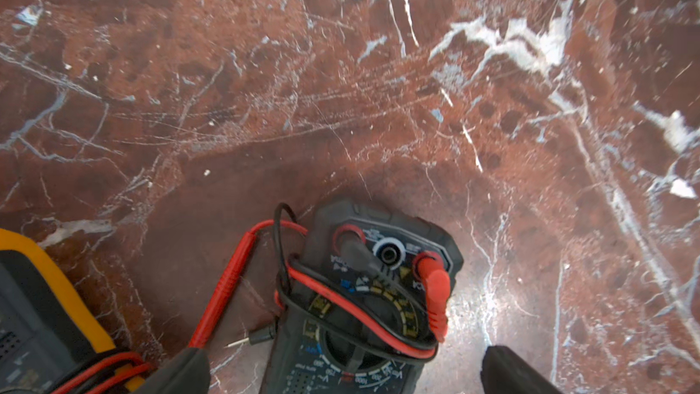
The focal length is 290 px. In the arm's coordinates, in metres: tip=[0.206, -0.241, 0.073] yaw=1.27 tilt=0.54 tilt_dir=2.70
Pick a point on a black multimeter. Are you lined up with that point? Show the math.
Black multimeter: pixel (327, 388)
Where the gripper would land: (341, 338)
Gap right in the image ≈ -0.005 m
Gap up in the image ≈ -0.025 m
Image right, in the arm's axes = (cos(yaw), sin(yaw)) = (cos(1.27), sin(1.27)) = (0.296, 0.955)
Image up, in the arm's axes = (-sin(yaw), cos(yaw)) = (-0.955, 0.296)
Move = gap right × image right + gap up × image up = -0.005 × (0.296, 0.955) + (-0.025) × (-0.955, 0.296) = (0.022, -0.012) m
New position = tip + move = (0.206, -0.241) + (0.022, -0.012) = (0.228, -0.253) m
Distance to move = √(0.022² + (-0.012)²) = 0.025 m
Lined up (within 0.02 m)? 0.025 ≥ 0.02, so no
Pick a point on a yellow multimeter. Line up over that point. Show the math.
Yellow multimeter: pixel (4, 322)
Where the gripper would land: (341, 338)
Gap right in the image ≈ -0.138 m
Gap up in the image ≈ 0.004 m
Image right, in the arm's axes = (cos(yaw), sin(yaw)) = (cos(1.27), sin(1.27)) = (0.296, 0.955)
Image up, in the arm's axes = (-sin(yaw), cos(yaw)) = (-0.955, 0.296)
Move = gap right × image right + gap up × image up = -0.138 × (0.296, 0.955) + 0.004 × (-0.955, 0.296) = (-0.045, -0.131) m
New position = tip + move = (0.206, -0.241) + (-0.045, -0.131) = (0.161, -0.372) m
Distance to move = √((-0.045)² + (-0.131)²) = 0.139 m
Already lined up (within 0.02 m)? 0.139 ≥ 0.02, so no
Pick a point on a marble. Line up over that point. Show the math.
Marble: pixel (380, 78)
Where the gripper would land: (341, 338)
Gap right in the image ≈ 0.027 m
Gap up in the image ≈ 0.120 m
Image right, in the arm's axes = (cos(yaw), sin(yaw)) = (cos(1.27), sin(1.27)) = (0.296, 0.955)
Image up, in the arm's axes = (-sin(yaw), cos(yaw)) = (-0.955, 0.296)
Move = gap right × image right + gap up × image up = 0.027 × (0.296, 0.955) + 0.120 × (-0.955, 0.296) = (-0.107, 0.061) m
New position = tip + move = (0.206, -0.241) + (-0.107, 0.061) = (0.099, -0.180) m
Distance to move = √((-0.107)² + 0.061²) = 0.123 m
Already lined up (within 0.02 m)? 0.123 ≥ 0.02, so no
